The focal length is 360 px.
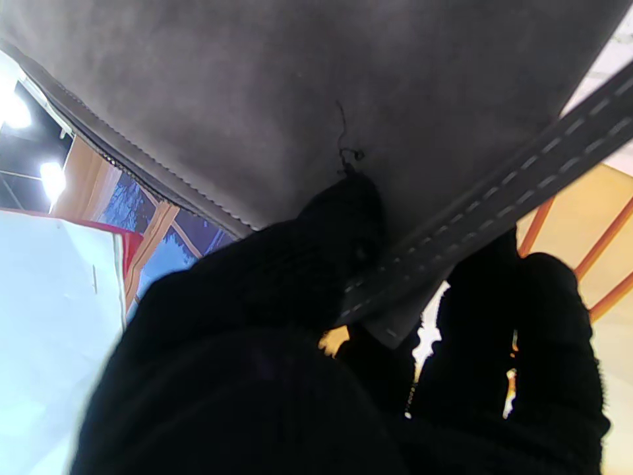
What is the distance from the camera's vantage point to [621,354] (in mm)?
357

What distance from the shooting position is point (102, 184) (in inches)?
40.87

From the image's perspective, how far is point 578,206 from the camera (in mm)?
417

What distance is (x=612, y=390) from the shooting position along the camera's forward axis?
353 millimetres

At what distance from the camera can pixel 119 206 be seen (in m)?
0.948

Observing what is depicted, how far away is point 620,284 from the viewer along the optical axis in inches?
14.76

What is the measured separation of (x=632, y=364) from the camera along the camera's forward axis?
0.351 metres

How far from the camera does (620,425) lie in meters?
0.344

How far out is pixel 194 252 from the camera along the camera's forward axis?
730 mm
